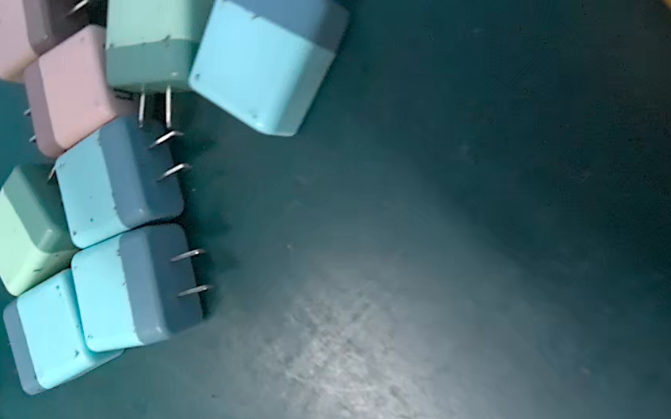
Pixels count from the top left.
camera-to-point (131,379) minus camera-to-point (170,291)?
A) 1.3 inches B) 2.3 inches
=> A
Point (545,180) or point (243,220): which one is farther away from the camera?
A) point (545,180) B) point (243,220)
=> B
How far apart are point (131,379) and point (243,220) in real space, point to point?
A) 8.7 inches B) 2.3 inches C) 5.6 inches D) 3.6 inches
=> D
Let me know the depth of point (214,185).
A) 13.4 inches B) 35.1 inches C) 21.7 inches D) 8.3 inches
=> D
Tell me the distance from the camera to point (360,235).
A) 14.7 inches B) 28.7 inches C) 7.5 inches D) 3.8 inches
=> C
What's the camera's distance to point (583,233)?
A) 22.4 inches B) 12.2 inches C) 6.6 inches D) 41.3 inches
=> C
dist point (170,291) to point (360,235)?
A) 3.0 inches B) 4.3 inches C) 6.4 inches
=> A
